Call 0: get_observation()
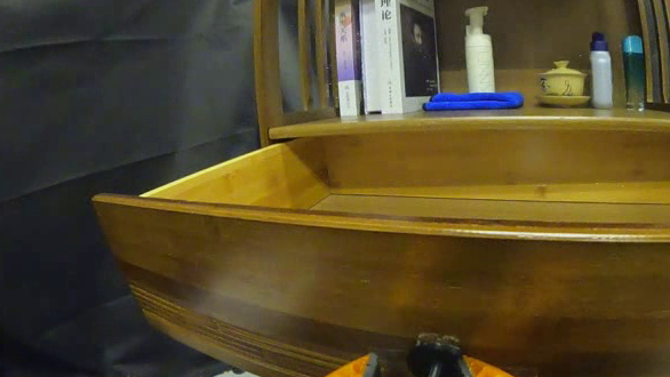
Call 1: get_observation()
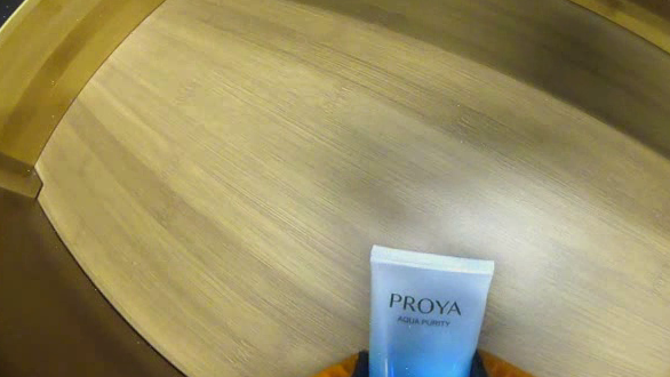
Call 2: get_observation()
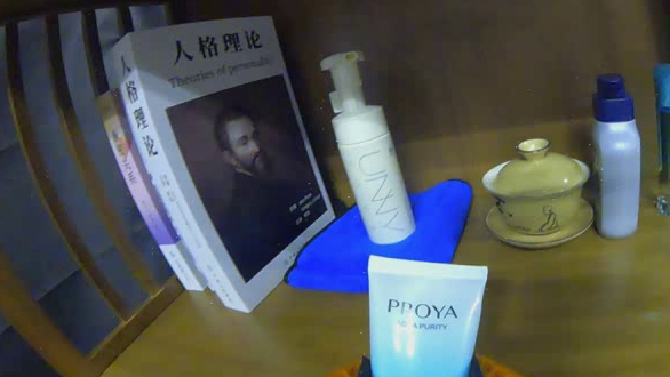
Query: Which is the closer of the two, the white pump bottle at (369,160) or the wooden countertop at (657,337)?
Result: The wooden countertop.
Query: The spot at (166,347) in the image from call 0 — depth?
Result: 96.7 centimetres.
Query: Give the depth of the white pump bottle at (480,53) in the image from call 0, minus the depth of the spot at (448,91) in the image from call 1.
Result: 36.5 centimetres.
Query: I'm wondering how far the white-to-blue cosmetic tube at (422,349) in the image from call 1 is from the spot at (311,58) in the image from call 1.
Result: 15.8 centimetres.
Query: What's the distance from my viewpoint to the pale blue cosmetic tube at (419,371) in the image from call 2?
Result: 11.2 centimetres.
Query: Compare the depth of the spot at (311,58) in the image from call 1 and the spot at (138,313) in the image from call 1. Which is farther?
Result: The spot at (311,58) in the image from call 1.
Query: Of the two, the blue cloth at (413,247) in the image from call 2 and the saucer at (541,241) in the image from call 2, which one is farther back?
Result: The blue cloth.
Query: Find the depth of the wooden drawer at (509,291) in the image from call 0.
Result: 11.8 centimetres.
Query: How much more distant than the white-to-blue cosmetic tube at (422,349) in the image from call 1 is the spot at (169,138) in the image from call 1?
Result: 6.8 centimetres.
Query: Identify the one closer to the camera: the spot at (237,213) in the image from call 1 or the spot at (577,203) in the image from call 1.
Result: The spot at (577,203) in the image from call 1.
